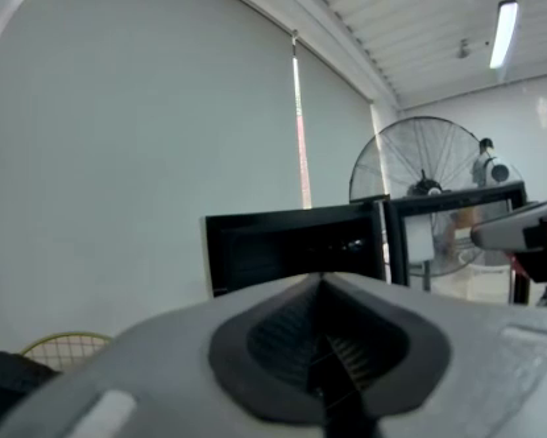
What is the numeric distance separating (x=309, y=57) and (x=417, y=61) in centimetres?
163.3

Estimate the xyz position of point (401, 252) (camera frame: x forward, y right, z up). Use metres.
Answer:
(0.392, 0.280, -0.087)

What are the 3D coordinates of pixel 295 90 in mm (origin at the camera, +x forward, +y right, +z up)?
(1298, 143, 972)

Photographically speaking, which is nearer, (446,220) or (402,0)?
(446,220)

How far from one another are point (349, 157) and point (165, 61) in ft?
5.579

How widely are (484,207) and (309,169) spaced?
1164mm

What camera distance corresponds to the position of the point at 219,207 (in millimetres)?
973

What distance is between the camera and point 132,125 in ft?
2.284

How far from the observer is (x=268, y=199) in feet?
3.813

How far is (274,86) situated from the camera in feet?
3.835

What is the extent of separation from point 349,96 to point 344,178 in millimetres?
1073

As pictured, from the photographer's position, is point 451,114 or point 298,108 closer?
point 298,108

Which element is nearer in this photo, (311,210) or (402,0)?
(311,210)

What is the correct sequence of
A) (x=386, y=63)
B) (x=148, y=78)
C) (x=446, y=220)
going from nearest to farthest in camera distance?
1. (x=446, y=220)
2. (x=148, y=78)
3. (x=386, y=63)

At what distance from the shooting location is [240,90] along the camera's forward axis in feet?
3.301

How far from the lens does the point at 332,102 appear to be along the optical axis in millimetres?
1631

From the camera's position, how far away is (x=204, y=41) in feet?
2.718

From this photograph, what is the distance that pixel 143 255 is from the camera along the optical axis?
76.2 cm

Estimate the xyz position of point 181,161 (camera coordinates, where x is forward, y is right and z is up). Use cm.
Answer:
(84.3, -41.8, 23.9)

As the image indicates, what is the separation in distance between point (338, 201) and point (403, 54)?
82.05 inches

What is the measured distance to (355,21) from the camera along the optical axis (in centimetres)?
123.5

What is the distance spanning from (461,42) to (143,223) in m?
3.372

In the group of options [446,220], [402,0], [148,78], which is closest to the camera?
[446,220]
